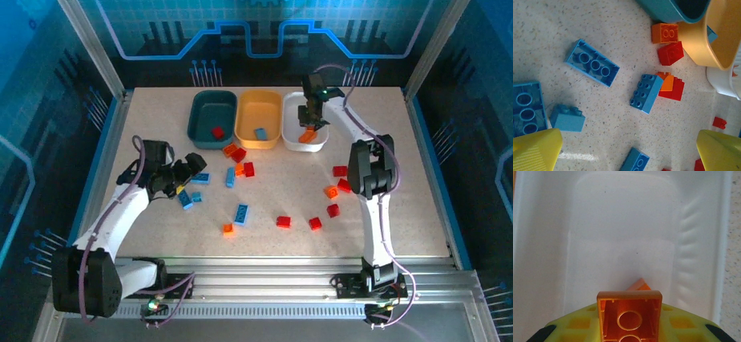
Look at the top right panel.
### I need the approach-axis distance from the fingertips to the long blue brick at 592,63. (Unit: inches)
About 4.1 in

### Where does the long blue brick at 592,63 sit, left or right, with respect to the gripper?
Left

